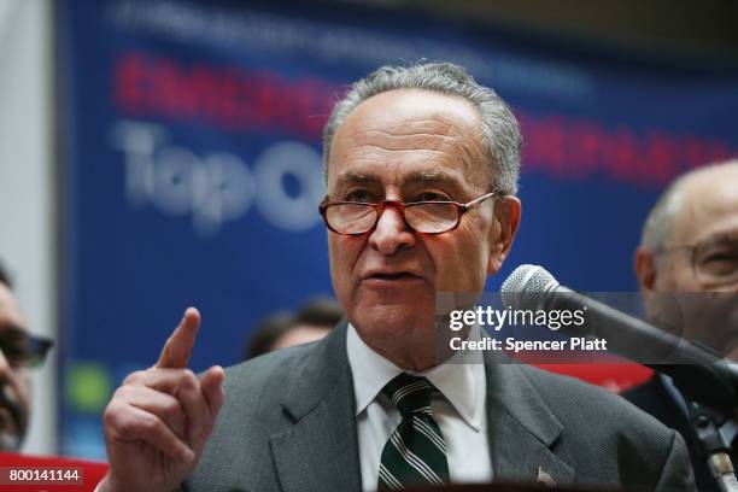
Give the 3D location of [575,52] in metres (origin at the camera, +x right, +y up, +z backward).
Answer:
(1.01, 0.94, -12.39)

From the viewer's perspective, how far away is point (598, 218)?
10891 millimetres

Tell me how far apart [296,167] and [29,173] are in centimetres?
149

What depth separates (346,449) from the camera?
4531 millimetres

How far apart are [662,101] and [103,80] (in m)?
4.02

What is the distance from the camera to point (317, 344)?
513cm

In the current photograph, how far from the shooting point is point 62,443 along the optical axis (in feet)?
29.1

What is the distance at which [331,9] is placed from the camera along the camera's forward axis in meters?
10.9

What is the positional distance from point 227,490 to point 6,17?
16.8 ft

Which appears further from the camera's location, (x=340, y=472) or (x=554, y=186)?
(x=554, y=186)

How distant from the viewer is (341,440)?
4562 millimetres

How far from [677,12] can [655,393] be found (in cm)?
910

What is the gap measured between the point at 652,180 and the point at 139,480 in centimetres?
817

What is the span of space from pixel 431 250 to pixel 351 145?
0.34m

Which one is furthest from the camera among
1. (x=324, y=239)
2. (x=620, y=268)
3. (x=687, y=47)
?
(x=687, y=47)

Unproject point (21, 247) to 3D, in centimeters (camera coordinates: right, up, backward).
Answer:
(-124, -1, -909)

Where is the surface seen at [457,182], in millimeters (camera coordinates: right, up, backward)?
(165, 118, -4742)

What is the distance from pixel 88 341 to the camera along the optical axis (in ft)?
30.1

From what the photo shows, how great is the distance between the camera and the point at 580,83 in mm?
12203

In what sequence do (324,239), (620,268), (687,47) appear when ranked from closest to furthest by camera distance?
(620,268), (324,239), (687,47)

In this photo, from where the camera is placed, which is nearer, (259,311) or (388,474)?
(388,474)

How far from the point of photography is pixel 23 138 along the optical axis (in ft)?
30.1
